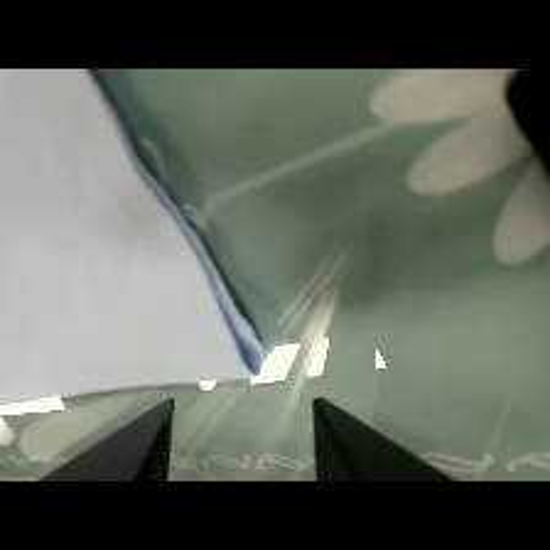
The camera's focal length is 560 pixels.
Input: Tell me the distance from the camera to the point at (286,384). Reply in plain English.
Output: The photo places the point at (286,384) at a depth of 9.9 inches.
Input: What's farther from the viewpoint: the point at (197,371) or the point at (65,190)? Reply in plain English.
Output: Between the point at (197,371) and the point at (65,190), the one lying at greater depth is the point at (197,371).
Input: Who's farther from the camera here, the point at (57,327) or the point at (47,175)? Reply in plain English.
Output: Depth comparison of the point at (57,327) and the point at (47,175): the farther is the point at (57,327).
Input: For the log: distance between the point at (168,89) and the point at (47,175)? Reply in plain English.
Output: The segment joining the point at (168,89) and the point at (47,175) has a length of 2.9 inches.
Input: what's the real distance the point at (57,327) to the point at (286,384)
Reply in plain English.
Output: The point at (57,327) and the point at (286,384) are 5.2 inches apart.
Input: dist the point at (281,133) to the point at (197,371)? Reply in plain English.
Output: The real-world distance between the point at (281,133) and the point at (197,371) is approximately 5.2 inches.
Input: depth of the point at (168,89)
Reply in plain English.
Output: Seen from the camera, the point at (168,89) lies at a depth of 7.5 inches.
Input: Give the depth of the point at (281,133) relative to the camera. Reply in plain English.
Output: The z-distance from the camera to the point at (281,133) is 7.1 inches.
